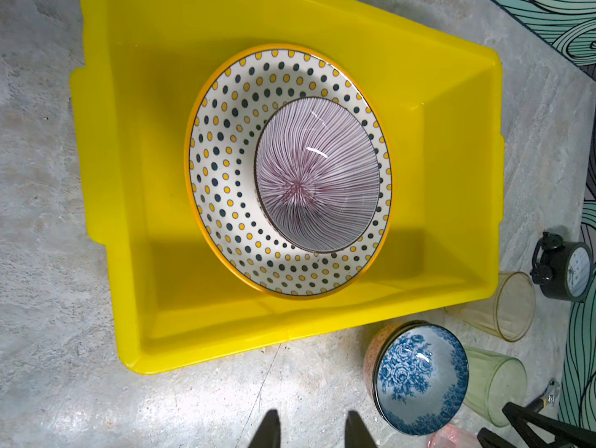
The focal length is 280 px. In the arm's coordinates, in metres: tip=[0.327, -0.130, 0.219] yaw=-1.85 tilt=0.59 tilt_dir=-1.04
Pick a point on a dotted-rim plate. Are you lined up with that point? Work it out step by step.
Dotted-rim plate: pixel (219, 175)
Going straight down, the gripper lands at: (238, 331)
Gap right in the picture: about -0.004 m
Gap up in the picture: about 0.111 m
Picture right, in the arm's axes = (cos(yaw), sin(yaw)) = (cos(-1.85), sin(-1.85)) = (-0.276, -0.961)
Picture up, in the arm's axes = (-sin(yaw), cos(yaw)) = (0.961, -0.276)
Move = gap right * picture right + gap up * picture up = -0.004 * (-0.276, -0.961) + 0.111 * (0.961, -0.276) = (0.108, -0.027) m
New position = tip + move = (0.327, -0.130) + (0.108, -0.027) = (0.435, -0.157) m
Distance to move = sqrt(0.108^2 + (-0.027)^2) = 0.111 m
Lined up (within 0.02 m)? 0.111 >= 0.02, so no
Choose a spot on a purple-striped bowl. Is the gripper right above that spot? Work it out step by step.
Purple-striped bowl: pixel (318, 175)
Going straight down, the gripper lands at: (238, 331)
Gap right in the picture: about 0.084 m
Gap up in the picture: about 0.118 m
Picture right, in the arm's axes = (cos(yaw), sin(yaw)) = (cos(-1.85), sin(-1.85)) = (-0.276, -0.961)
Picture up, in the arm's axes = (-sin(yaw), cos(yaw)) = (0.961, -0.276)
Move = gap right * picture right + gap up * picture up = 0.084 * (-0.276, -0.961) + 0.118 * (0.961, -0.276) = (0.090, -0.113) m
New position = tip + move = (0.327, -0.130) + (0.090, -0.113) = (0.417, -0.243) m
Distance to move = sqrt(0.090^2 + (-0.113)^2) = 0.144 m
Lined up (within 0.02 m)? 0.144 >= 0.02, so no
